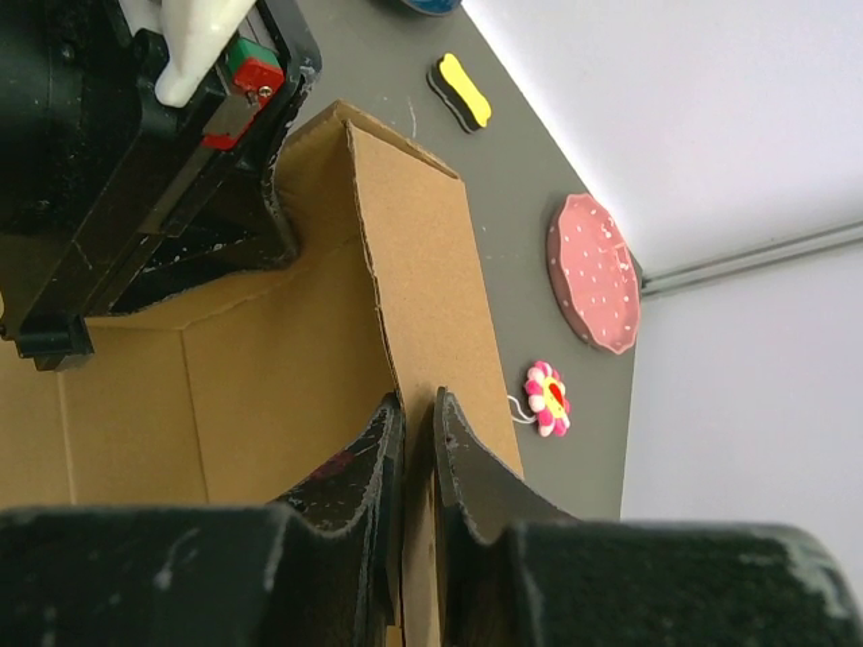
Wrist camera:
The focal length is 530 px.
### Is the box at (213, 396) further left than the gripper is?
yes

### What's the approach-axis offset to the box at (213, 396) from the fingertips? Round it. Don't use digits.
six centimetres

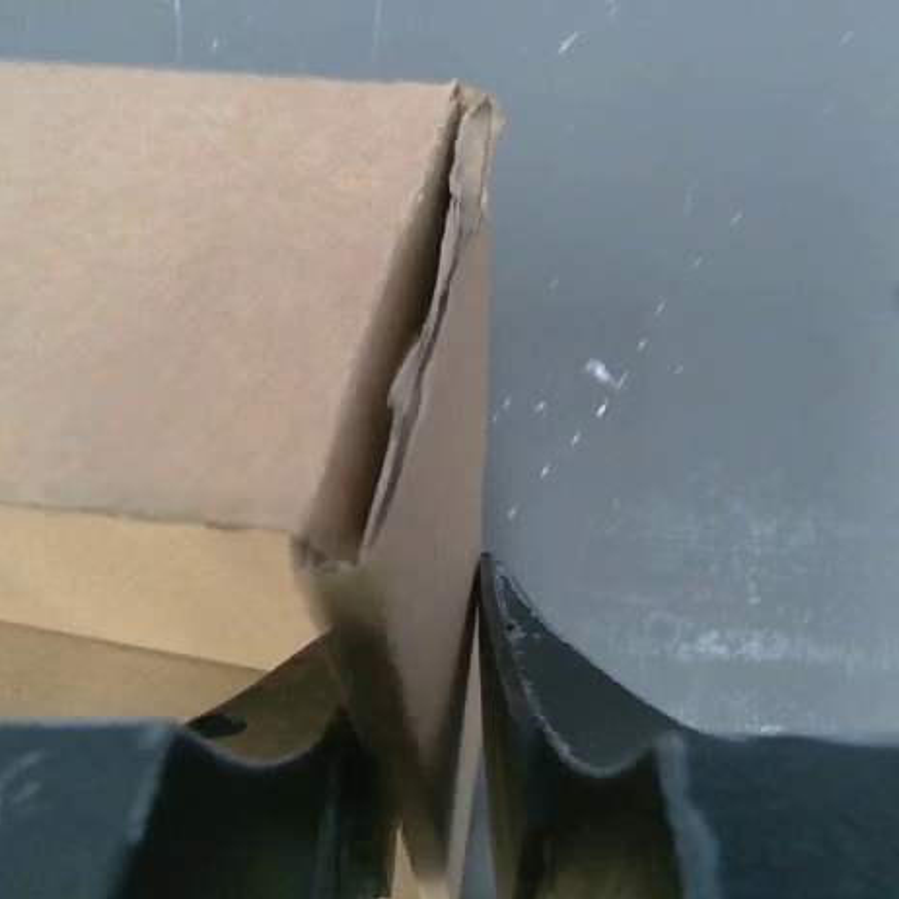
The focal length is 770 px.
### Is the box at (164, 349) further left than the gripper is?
yes

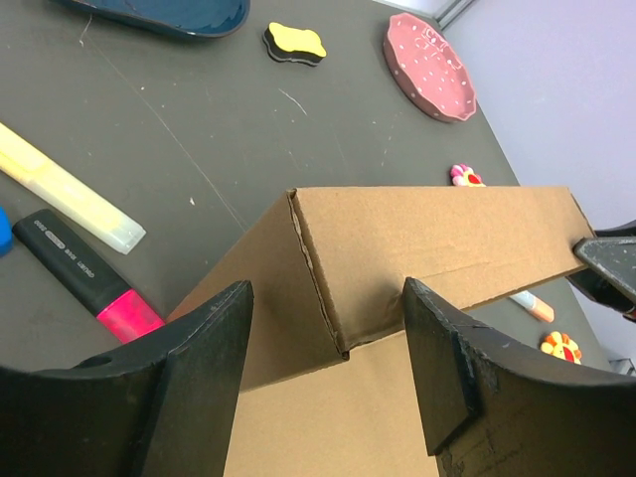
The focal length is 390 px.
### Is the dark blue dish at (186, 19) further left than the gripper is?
yes

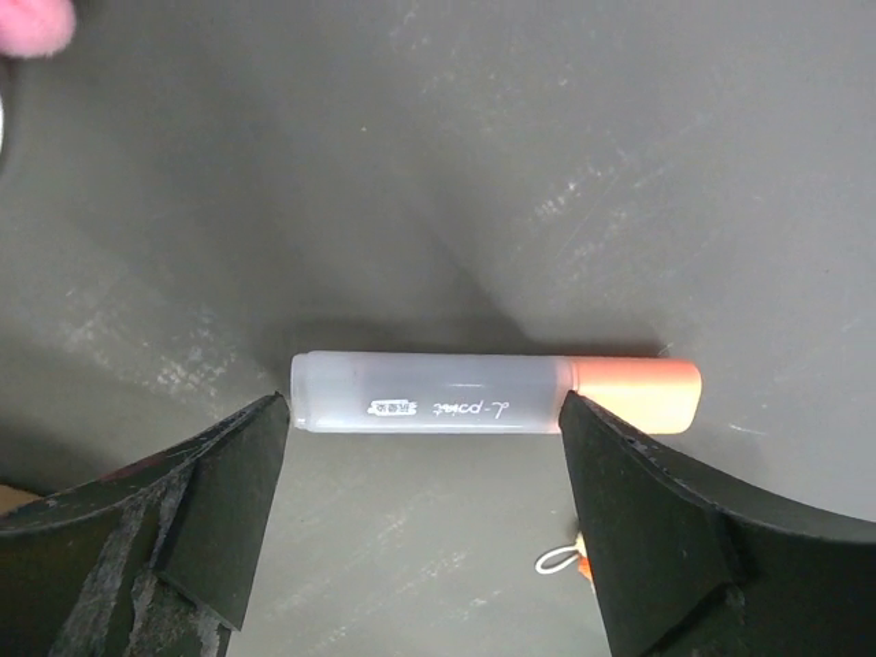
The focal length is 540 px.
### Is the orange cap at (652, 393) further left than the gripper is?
no

